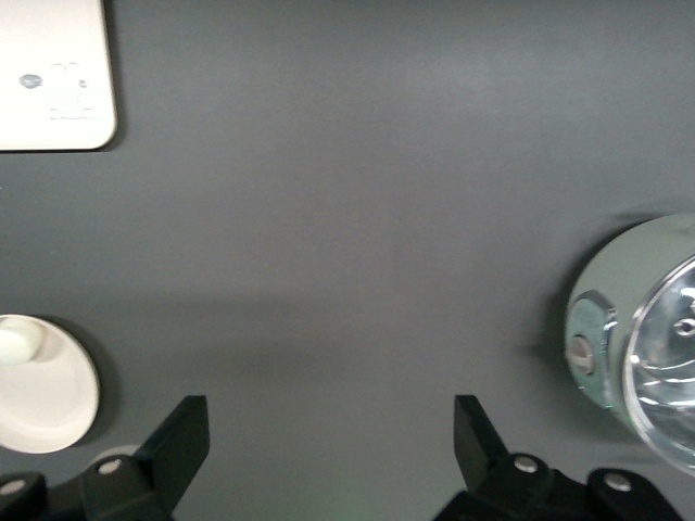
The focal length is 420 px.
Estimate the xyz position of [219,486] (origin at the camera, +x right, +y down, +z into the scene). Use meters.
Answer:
(-0.185, 0.320, 0.593)

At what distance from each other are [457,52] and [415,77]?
5.2cm

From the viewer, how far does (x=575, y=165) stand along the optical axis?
472 millimetres

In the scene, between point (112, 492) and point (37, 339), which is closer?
point (112, 492)

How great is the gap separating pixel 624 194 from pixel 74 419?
2.488ft

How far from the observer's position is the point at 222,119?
1.609 ft

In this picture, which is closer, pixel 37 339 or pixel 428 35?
pixel 428 35

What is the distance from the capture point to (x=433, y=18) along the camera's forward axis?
17.83 inches

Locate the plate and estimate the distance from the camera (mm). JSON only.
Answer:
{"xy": [49, 396], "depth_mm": 575}

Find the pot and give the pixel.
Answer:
(640, 326)

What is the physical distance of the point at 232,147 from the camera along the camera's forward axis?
496 millimetres

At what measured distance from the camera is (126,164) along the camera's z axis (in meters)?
0.509

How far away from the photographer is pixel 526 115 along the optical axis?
465 millimetres

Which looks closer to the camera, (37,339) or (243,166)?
(243,166)

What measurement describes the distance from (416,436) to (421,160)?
35.7cm

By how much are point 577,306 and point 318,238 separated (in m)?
0.298

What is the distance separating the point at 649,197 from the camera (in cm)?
47.4

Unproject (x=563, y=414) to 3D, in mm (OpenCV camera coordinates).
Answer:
(273, 195, 535)

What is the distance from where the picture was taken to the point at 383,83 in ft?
1.541
